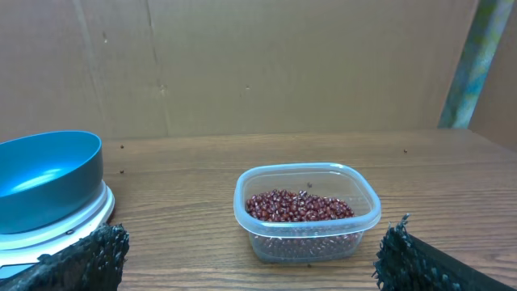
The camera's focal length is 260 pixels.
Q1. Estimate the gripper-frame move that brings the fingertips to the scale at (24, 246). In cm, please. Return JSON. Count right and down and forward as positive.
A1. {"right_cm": -25.8, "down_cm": 15.2, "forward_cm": 14.2}

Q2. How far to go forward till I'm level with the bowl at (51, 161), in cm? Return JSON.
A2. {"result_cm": 27.3}

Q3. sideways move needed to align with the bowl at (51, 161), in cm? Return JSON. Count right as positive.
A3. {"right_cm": -31.2}

